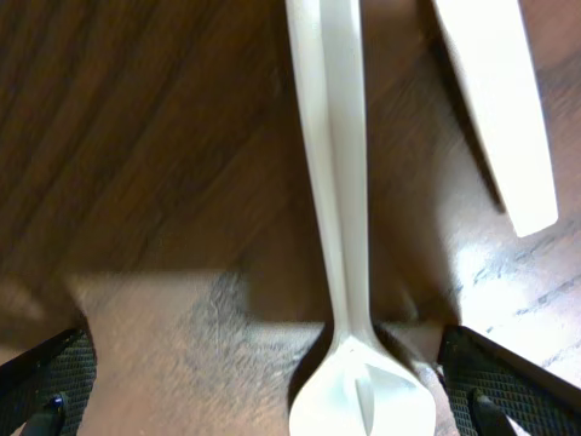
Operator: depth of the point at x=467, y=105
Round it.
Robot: 0.08 m, roughly.
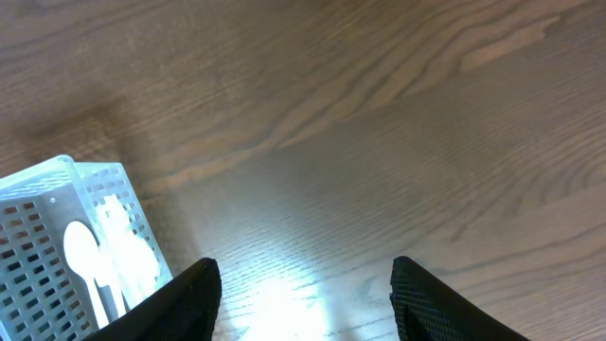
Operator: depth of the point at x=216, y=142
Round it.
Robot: 0.35 m, roughly.
